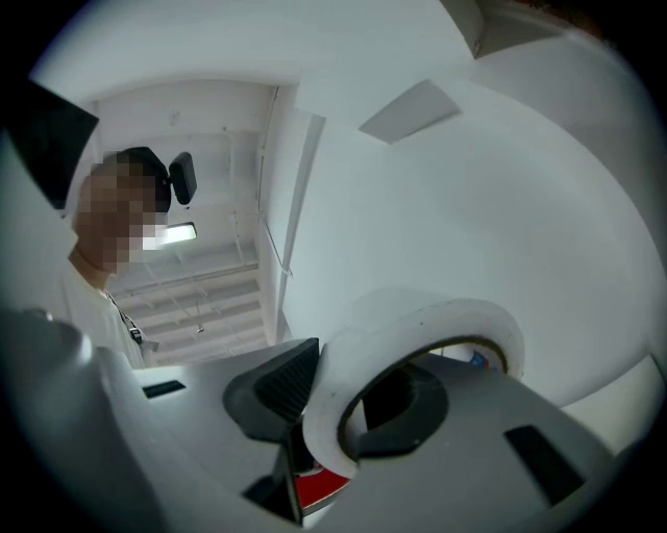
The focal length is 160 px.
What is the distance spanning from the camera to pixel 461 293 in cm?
29.9

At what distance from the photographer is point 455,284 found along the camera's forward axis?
1.008 feet

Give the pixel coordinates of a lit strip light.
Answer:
(172,233)
